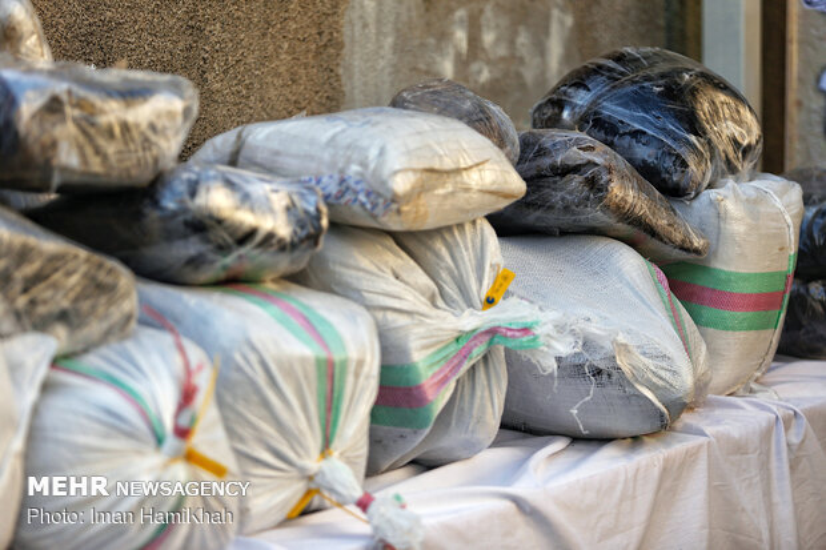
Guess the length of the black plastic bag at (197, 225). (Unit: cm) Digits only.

39

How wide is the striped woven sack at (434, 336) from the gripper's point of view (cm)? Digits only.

33

